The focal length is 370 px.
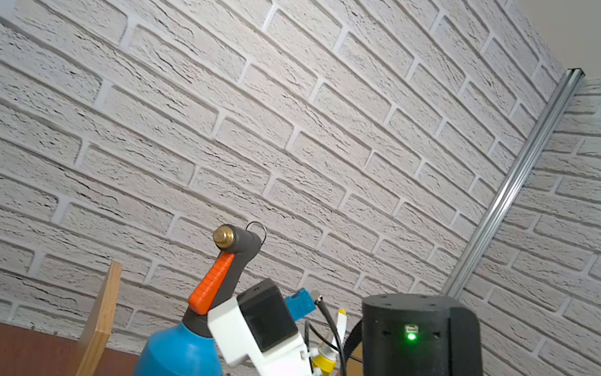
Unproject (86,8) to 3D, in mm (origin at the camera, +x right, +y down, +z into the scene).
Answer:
(-308, -237, 548)

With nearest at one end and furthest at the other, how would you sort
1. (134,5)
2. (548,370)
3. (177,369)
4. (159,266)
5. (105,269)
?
1. (177,369)
2. (134,5)
3. (105,269)
4. (159,266)
5. (548,370)

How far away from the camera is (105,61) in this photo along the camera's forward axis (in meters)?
0.568

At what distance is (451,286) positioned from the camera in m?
0.977

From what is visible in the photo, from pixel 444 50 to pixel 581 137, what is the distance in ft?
1.274

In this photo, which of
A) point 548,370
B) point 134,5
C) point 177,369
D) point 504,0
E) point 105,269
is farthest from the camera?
point 504,0

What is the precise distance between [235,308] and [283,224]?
56.5 centimetres

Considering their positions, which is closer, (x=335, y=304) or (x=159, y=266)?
(x=159, y=266)

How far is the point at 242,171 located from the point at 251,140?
0.184ft

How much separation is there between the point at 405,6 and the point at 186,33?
0.419 metres

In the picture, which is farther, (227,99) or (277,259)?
(277,259)

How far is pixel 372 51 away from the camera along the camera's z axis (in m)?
0.757

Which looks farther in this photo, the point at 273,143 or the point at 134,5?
the point at 273,143

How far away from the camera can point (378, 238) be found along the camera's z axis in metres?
0.869

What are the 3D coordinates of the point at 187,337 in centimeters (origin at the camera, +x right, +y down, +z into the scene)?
(-12.2, 15.1, 37.6)

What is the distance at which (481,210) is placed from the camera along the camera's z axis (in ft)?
3.243

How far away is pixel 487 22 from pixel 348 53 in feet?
1.111

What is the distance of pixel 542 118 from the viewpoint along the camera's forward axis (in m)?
0.985

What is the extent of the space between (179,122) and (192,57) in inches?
3.91

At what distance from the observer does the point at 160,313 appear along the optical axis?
679 millimetres

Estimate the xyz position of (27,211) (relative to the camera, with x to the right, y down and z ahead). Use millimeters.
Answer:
(-429, 35, 556)

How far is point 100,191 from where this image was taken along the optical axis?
0.596m

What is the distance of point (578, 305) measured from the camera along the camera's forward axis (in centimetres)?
77.4
